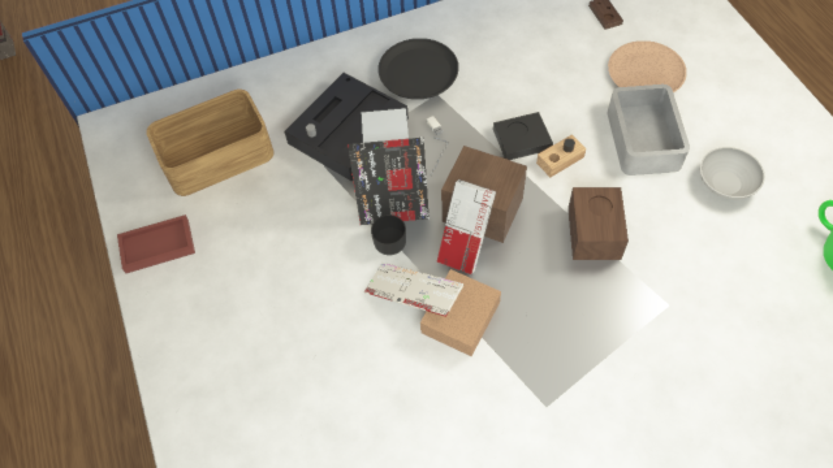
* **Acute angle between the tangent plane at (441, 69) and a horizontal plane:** 0 deg
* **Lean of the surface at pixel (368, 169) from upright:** 13 deg
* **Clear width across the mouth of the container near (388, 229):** 2 inches
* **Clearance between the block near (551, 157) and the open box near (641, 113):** 2 inches
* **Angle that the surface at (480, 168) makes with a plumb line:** 90 deg
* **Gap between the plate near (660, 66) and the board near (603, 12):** 2 inches
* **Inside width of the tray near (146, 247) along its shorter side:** 2 inches
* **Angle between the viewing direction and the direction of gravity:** 31 deg
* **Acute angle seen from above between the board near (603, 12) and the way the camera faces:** 16 deg
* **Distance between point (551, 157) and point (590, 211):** 6 inches
